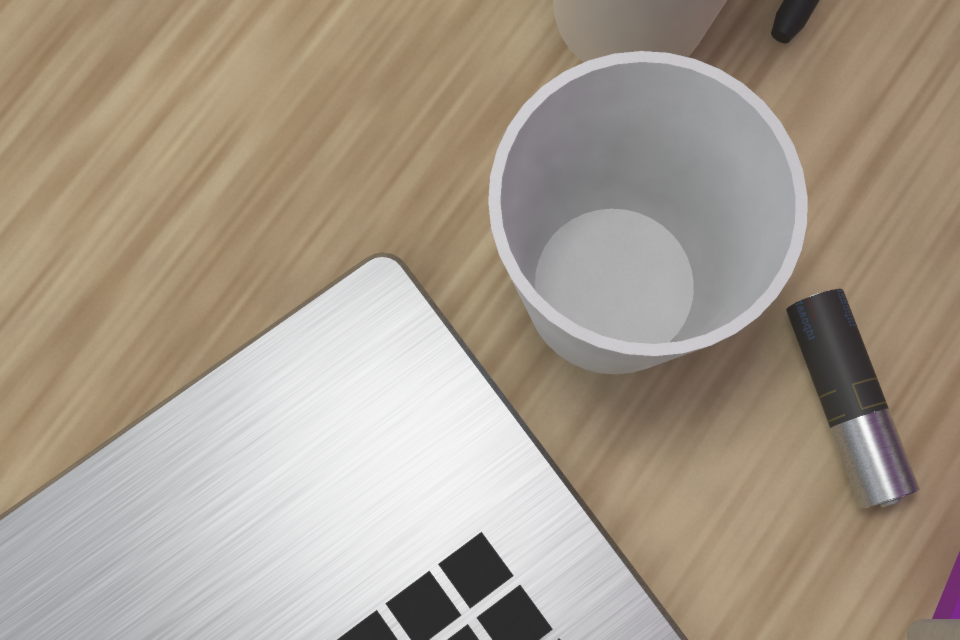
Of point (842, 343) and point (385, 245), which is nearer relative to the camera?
point (842, 343)

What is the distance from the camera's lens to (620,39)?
15.64 inches

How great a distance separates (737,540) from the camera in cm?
39.8

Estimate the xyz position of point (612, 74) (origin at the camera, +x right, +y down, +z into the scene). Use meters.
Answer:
(0.034, -0.064, 0.340)

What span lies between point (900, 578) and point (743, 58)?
0.570ft

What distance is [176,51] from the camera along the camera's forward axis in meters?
0.43

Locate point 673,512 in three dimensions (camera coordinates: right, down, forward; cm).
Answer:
(5.9, 5.9, 40.0)

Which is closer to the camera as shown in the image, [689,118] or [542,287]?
[689,118]

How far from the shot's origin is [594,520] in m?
0.39

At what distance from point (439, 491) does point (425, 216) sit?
3.55 inches

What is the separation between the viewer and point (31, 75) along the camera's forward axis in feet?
1.42

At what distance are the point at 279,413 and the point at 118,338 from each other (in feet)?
0.20

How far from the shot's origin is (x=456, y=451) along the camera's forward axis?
393 mm

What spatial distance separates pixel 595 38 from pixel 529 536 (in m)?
0.15

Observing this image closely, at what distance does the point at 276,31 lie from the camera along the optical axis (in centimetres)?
43.6

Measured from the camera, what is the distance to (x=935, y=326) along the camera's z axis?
16.26 inches

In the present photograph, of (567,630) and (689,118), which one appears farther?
(567,630)
